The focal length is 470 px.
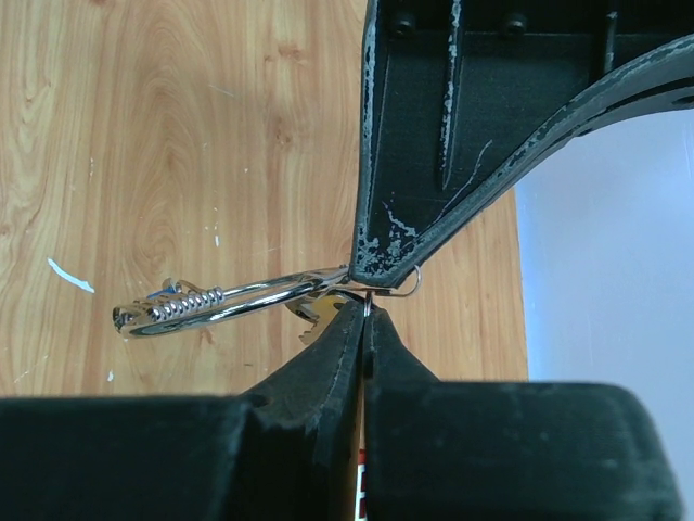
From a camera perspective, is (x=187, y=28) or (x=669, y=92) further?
(x=187, y=28)

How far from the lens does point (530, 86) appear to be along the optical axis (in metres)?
0.120

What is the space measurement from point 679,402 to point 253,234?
557 millimetres

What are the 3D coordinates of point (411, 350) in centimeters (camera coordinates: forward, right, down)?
(52.4, 7.4, 10.1)

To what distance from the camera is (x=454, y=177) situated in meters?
0.127

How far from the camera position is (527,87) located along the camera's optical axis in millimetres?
120

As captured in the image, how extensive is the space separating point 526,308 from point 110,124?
1.965 feet

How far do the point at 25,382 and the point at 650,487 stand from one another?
0.350 metres

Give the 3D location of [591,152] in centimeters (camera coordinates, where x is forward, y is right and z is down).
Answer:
(65.7, 36.1, -15.9)

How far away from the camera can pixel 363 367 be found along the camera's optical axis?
3.86 inches

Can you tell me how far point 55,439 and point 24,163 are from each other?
342 millimetres

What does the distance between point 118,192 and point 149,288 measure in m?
0.072

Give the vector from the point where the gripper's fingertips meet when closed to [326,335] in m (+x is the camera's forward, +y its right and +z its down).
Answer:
(-0.035, -0.011, 0.001)

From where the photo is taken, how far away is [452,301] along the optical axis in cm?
58.5

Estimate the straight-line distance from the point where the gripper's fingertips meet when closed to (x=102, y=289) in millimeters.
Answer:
251

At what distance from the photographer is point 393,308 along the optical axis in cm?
51.3

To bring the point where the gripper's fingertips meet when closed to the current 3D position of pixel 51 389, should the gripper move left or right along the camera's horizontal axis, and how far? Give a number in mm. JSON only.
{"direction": "left", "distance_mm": 191}

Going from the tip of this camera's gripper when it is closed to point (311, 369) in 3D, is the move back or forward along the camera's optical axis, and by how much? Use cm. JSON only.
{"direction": "back", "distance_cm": 5.7}

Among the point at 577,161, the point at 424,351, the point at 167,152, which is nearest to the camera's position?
the point at 167,152

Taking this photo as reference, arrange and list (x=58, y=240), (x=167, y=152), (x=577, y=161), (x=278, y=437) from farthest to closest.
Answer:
1. (x=577, y=161)
2. (x=167, y=152)
3. (x=58, y=240)
4. (x=278, y=437)

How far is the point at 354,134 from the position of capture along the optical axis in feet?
1.665

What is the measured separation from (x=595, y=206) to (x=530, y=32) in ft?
2.014

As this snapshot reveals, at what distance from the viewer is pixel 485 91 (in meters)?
0.123

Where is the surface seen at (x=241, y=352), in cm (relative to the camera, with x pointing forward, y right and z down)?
(39.1, -8.6, 7.5)

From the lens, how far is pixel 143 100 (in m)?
0.366

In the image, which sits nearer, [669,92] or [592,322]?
[669,92]

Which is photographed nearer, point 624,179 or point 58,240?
point 58,240
